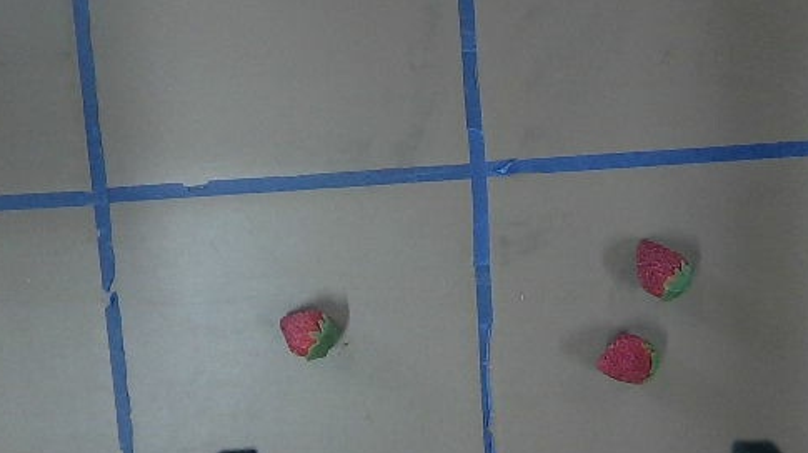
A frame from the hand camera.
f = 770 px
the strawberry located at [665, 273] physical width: 35 millimeters
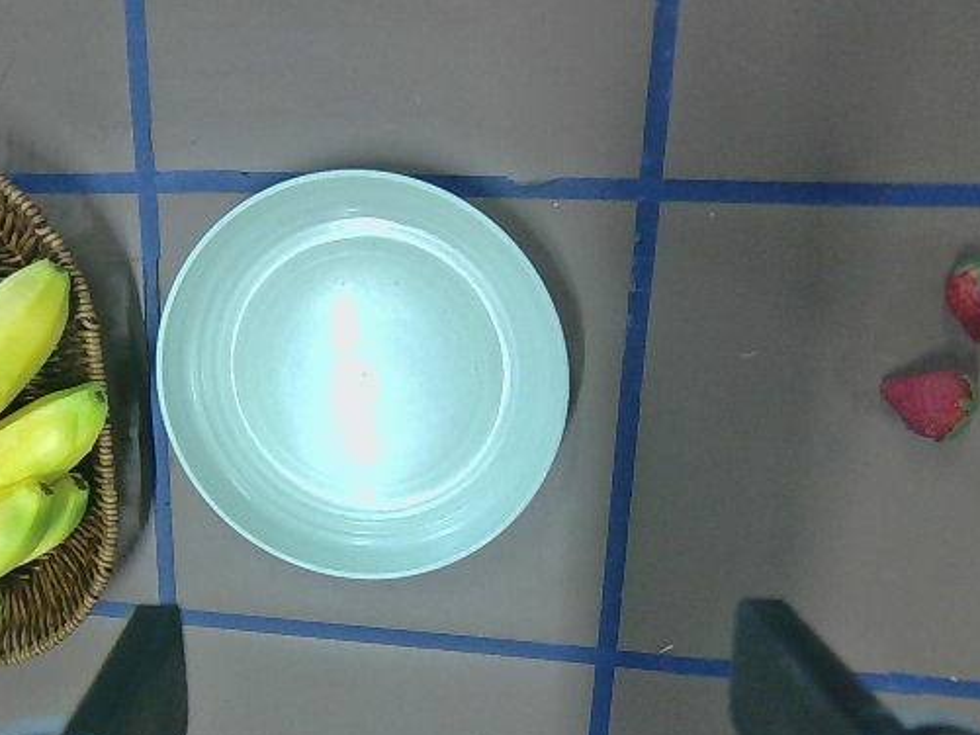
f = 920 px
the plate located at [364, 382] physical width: 197 millimeters
